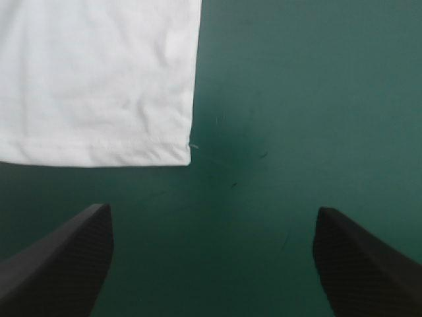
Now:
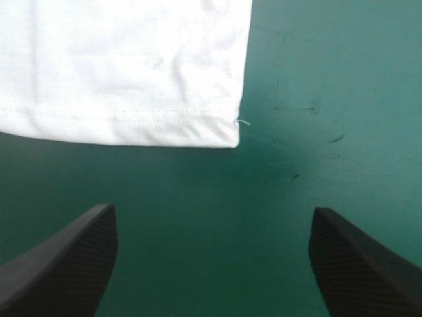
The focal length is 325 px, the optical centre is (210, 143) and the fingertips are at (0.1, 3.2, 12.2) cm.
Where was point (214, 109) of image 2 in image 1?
[170, 137]
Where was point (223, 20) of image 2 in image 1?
[175, 73]
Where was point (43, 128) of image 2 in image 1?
[31, 156]
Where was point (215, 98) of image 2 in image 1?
[171, 129]
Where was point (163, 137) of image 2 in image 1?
[131, 159]
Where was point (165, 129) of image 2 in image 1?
[133, 153]
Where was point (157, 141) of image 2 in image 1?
[126, 163]
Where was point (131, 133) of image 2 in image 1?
[105, 157]
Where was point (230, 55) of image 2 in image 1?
[181, 98]
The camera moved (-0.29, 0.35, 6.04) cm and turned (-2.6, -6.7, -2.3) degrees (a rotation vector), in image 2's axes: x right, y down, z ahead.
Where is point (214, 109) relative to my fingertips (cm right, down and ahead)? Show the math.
Match in image 1: (170, 137)
Lens distortion: small, but the point shifts too little to triangulate reliably
Depth ≈ 18.4 cm
Right of the camera = (x − centre x) × depth ÷ focal length = (214 − 210) × 18.4 ÷ 325 = 0.2 cm
Down from the camera = (y − centre y) × depth ÷ focal length = (109 − 143) × 18.4 ÷ 325 = -1.9 cm
From the fingertips = (right, down, depth) − fingertips = (0.2, -1.9, 18.4) − (0.1, 3.2, 12.2) = (0.1, -5.1, 6.2) cm
Would the fingertips close on that exact spot? no
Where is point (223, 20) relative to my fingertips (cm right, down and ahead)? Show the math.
Match in image 1: (175, 73)
Lens distortion: small
Without the rotation = (175, 73) rotated by (2.6, 6.7, 2.3) degrees = (216, 57)
Parallax in y = 57 − 20 = 37 px
Pixels from centre = 57 − 143 = -86 px
Depth = (focal length × move down − pixels from centre × move ahead) ÷ parallax = (325 × 0.35 − (-86) × 6.04) ÷ 37 = (113.75 − (-519.44)) ÷ 37 = 633.19 ÷ 37 = 17.1 cm
Right of the camera = (x − centre x) × depth ÷ focal length = (223 − 210) × 17.1 ÷ 325 = 0.7 cm
Down from the camera = (y − centre y) × depth ÷ focal length = (20 − 143) × 17.1 ÷ 325 = -6.5 cm
From the fingertips = (right, down, depth) − fingertips = (0.7, -6.5, 17.1) − (0.1, 3.2, 12.2) = (0.6, -9.7, 4.9) cm
Would the fingertips close on that exact spot? no
